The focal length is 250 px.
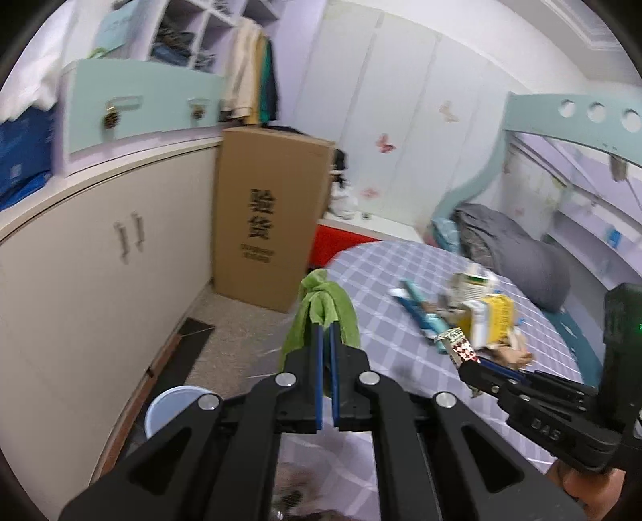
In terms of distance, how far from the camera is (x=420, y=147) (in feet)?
4.498

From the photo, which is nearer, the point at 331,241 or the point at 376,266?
the point at 376,266

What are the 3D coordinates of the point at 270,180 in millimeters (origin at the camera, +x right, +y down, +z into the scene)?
(-201, -338, 892)

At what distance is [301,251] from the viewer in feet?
3.474

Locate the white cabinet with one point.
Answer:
(100, 261)

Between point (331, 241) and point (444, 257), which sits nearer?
point (444, 257)

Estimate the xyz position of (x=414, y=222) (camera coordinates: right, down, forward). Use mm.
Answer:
(646, -325, 1644)

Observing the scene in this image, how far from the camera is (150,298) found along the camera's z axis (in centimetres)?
68.0

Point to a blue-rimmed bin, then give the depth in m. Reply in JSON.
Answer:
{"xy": [173, 409], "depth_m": 0.520}

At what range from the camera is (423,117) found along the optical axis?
126.1 cm

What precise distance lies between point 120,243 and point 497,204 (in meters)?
2.109

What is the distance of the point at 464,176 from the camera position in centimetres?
141.8

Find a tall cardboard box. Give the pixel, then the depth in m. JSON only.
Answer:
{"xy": [269, 217], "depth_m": 0.977}

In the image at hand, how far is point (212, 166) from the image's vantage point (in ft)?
2.830

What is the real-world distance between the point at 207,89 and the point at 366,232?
1105 mm

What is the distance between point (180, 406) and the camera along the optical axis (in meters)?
0.540

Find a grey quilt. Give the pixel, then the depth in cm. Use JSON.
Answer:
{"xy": [518, 249], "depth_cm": 102.8}

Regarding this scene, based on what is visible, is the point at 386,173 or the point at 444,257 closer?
the point at 444,257

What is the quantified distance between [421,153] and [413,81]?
49.9 centimetres

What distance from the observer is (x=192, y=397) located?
0.550 m

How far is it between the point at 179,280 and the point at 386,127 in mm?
1426
